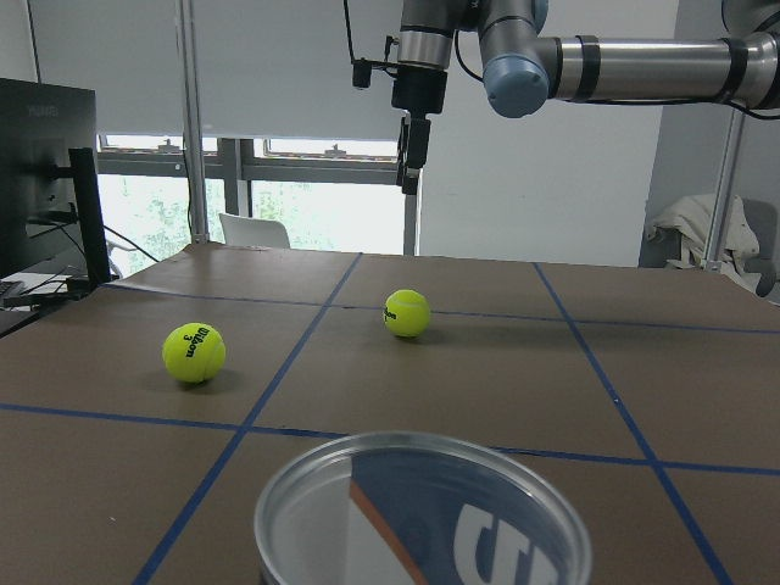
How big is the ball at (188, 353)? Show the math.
Actual size: about 6.7 cm
Endpoints: (162, 353), (224, 353)
Size in pixels = 224 - 162 = 62 px
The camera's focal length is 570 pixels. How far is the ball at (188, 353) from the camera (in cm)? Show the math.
Distance = focal length * actual size / size in pixels = 570 * 6.7 / 62 = 61.6 cm
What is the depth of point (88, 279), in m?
1.106
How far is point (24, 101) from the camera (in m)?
0.941
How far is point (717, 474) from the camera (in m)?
0.520
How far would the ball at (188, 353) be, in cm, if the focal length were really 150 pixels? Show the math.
Distance = focal length * actual size / size in pixels = 150 * 6.7 / 62 = 16.2 cm
